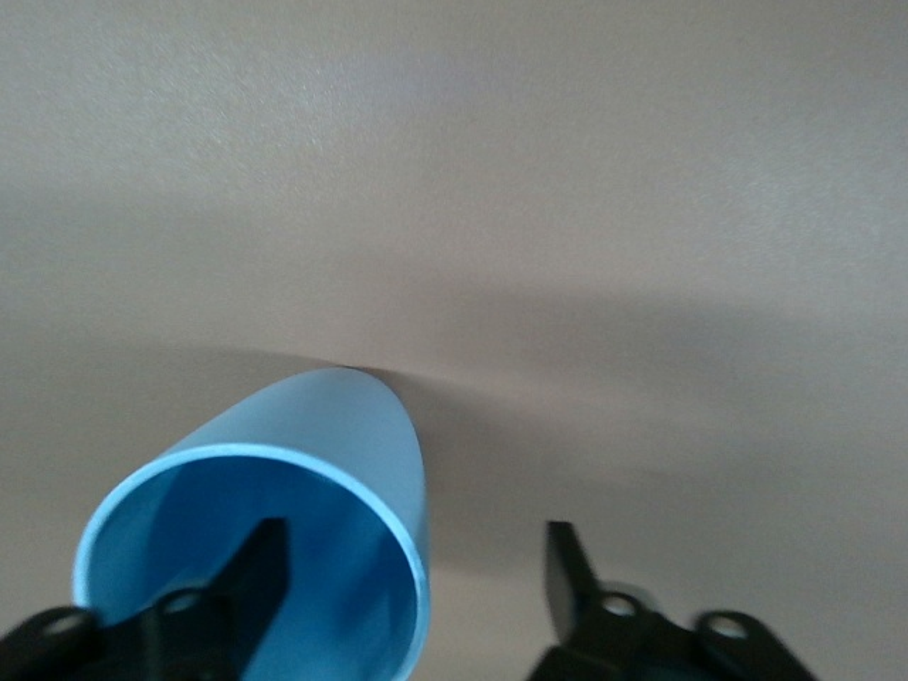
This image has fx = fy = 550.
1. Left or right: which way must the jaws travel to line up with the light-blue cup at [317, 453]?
Left for the light-blue cup at [317, 453].
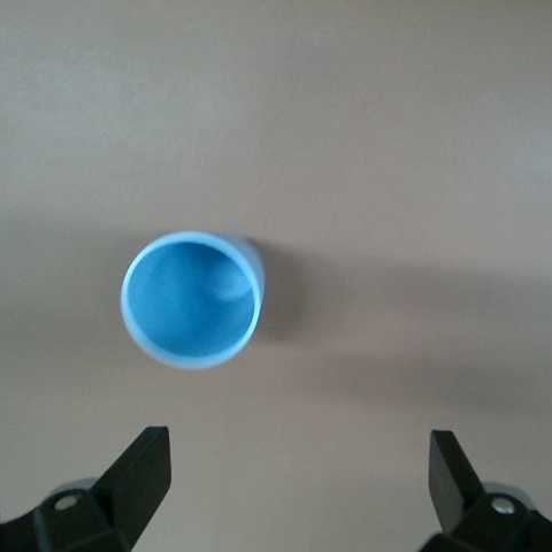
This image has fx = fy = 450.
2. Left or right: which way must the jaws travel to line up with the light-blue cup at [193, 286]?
Left for the light-blue cup at [193, 286].
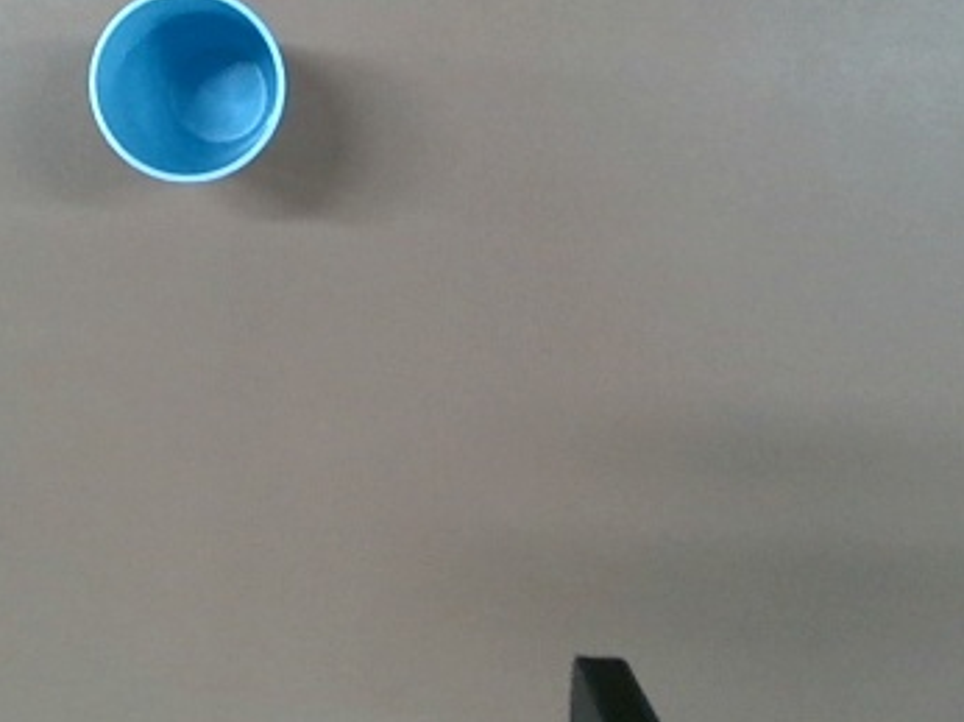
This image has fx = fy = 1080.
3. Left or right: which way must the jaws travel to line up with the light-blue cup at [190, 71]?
Left for the light-blue cup at [190, 71].
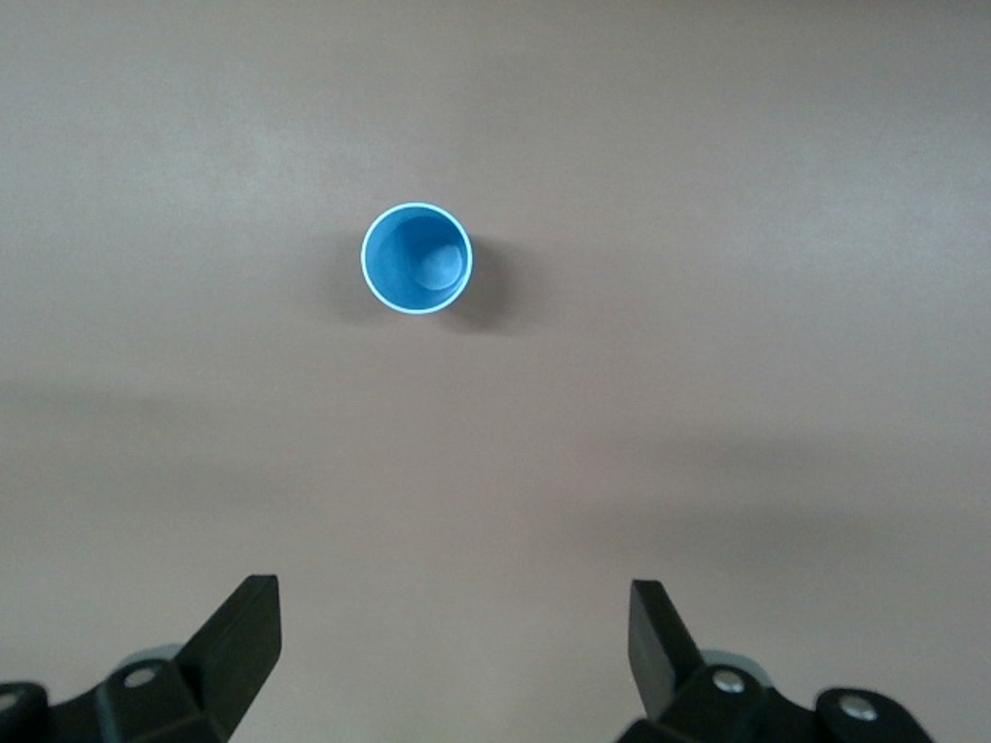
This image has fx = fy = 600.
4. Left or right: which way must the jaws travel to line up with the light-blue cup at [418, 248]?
Left for the light-blue cup at [418, 248].
